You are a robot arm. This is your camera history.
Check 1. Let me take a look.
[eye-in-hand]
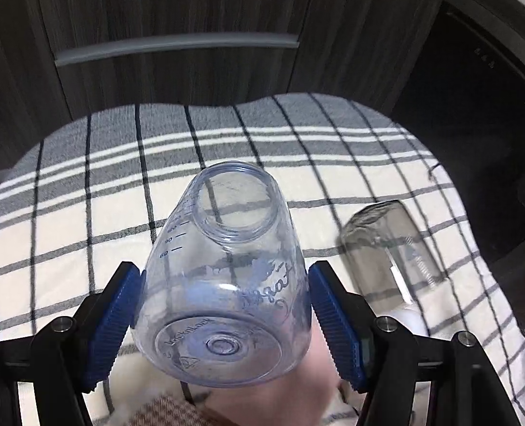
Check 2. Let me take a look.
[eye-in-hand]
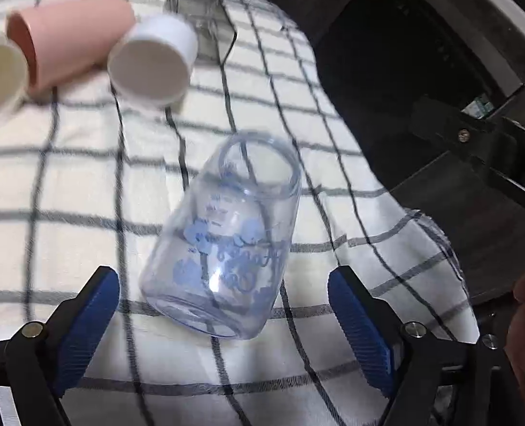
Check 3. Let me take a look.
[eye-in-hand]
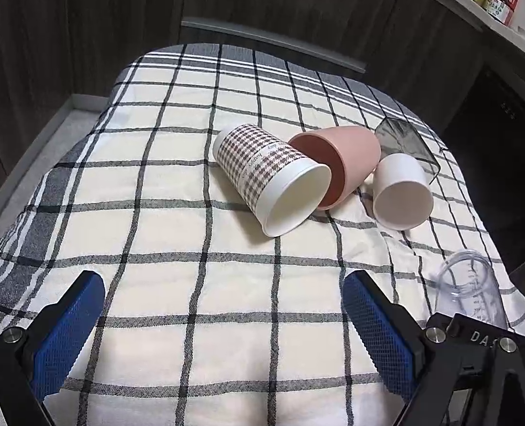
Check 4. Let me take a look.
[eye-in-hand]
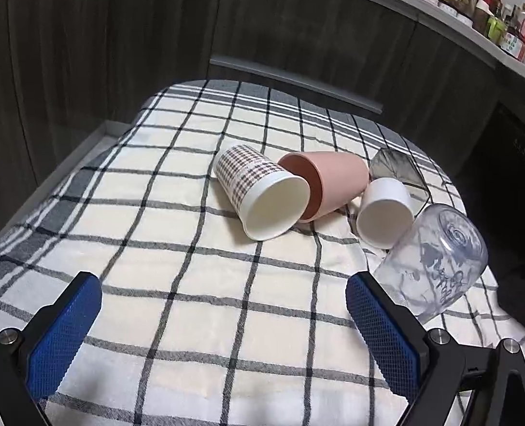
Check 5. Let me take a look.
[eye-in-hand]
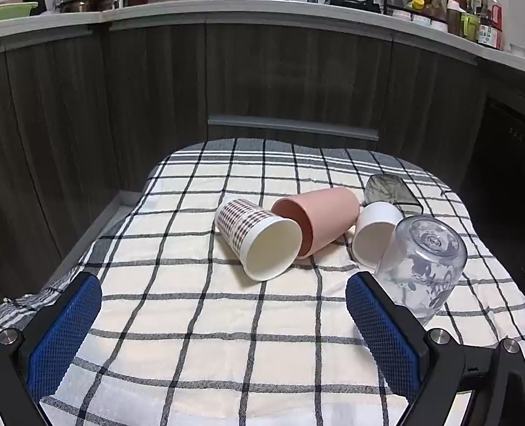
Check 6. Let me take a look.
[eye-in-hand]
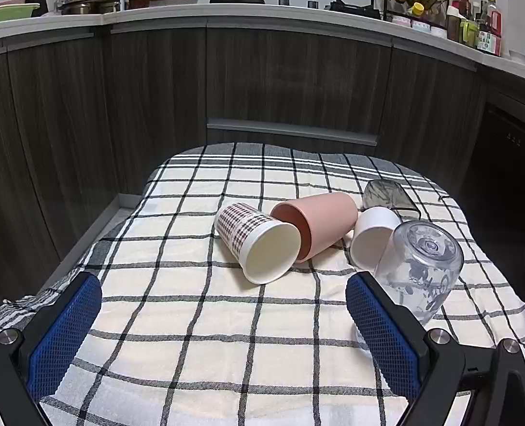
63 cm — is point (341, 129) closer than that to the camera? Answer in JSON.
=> {"answer": false}
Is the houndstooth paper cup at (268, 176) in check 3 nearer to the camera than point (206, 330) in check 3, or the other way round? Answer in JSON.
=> {"answer": "point (206, 330) in check 3"}
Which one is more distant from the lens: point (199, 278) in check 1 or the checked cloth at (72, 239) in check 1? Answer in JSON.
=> {"answer": "checked cloth at (72, 239) in check 1"}
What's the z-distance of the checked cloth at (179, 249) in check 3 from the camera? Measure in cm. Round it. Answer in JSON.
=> {"answer_cm": 22}
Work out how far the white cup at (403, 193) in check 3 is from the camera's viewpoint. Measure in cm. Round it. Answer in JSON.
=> {"answer_cm": 28}
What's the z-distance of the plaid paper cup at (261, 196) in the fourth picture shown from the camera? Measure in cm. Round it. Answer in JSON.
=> {"answer_cm": 26}
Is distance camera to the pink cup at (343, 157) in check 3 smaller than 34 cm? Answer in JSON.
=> {"answer": true}
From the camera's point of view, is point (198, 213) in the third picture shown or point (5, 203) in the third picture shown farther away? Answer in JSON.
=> {"answer": "point (5, 203) in the third picture shown"}
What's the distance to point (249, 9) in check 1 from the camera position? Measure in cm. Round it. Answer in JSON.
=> {"answer_cm": 55}
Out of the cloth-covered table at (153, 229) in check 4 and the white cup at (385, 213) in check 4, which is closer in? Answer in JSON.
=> {"answer": "cloth-covered table"}
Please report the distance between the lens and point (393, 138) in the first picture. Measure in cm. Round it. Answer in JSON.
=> {"answer_cm": 40}
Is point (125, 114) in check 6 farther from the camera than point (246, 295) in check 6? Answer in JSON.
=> {"answer": true}
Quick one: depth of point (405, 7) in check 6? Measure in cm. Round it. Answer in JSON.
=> {"answer_cm": 106}
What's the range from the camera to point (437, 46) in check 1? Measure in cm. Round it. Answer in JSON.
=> {"answer_cm": 65}
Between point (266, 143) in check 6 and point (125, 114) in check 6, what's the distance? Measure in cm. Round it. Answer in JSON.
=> {"answer_cm": 53}
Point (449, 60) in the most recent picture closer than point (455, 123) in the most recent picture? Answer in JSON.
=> {"answer": true}
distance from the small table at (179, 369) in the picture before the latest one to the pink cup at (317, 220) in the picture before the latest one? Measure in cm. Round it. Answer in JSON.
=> {"answer_cm": 21}
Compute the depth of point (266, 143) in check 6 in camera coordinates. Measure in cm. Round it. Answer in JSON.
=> {"answer_cm": 100}
